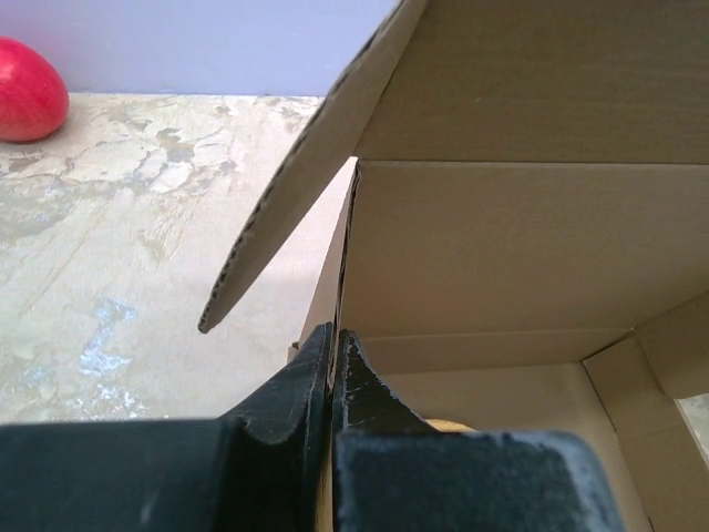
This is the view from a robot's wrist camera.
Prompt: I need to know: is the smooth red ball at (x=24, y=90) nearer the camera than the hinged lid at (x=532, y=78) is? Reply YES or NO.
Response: NO.

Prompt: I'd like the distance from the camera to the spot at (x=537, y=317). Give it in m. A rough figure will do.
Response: 0.26 m.

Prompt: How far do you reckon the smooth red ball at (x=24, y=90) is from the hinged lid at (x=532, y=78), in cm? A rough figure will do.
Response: 40 cm.

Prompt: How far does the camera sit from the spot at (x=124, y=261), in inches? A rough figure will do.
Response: 13 in.

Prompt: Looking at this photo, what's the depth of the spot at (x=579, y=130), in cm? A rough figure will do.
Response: 13 cm.

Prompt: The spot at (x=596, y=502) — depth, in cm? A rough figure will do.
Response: 3 cm.

